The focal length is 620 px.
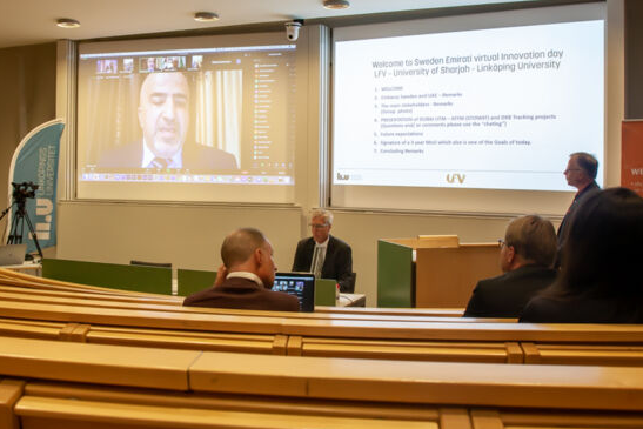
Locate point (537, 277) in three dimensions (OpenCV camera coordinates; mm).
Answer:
(795, 234, 2315)

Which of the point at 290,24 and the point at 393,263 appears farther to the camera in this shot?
the point at 290,24

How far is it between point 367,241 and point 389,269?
2.38 meters

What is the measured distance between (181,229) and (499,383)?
22.9 ft

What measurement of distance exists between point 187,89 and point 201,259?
2.07 meters

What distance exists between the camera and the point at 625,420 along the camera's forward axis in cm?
70

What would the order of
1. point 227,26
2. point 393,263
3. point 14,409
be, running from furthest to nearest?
point 227,26 → point 393,263 → point 14,409

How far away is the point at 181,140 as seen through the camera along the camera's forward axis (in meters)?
7.50

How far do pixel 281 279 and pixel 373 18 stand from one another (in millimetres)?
4549

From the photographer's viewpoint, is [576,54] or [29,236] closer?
[576,54]

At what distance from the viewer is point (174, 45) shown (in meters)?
7.46

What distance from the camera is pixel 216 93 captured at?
289 inches

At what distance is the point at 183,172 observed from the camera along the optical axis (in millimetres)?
7521

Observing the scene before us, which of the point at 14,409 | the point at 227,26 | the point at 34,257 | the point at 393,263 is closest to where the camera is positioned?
the point at 14,409

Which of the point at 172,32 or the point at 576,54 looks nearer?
the point at 576,54

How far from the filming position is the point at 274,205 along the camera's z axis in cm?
701

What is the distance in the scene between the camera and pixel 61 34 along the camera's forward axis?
7.55m

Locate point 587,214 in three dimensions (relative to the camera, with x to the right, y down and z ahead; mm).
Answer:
(731, 0, 1741)

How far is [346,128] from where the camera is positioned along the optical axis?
6907 mm

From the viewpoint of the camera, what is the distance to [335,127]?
6975 mm

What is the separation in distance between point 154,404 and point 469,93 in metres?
5.96

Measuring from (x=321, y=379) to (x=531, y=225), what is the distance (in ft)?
6.27

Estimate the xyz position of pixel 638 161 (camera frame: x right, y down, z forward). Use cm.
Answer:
(258, -43, 516)
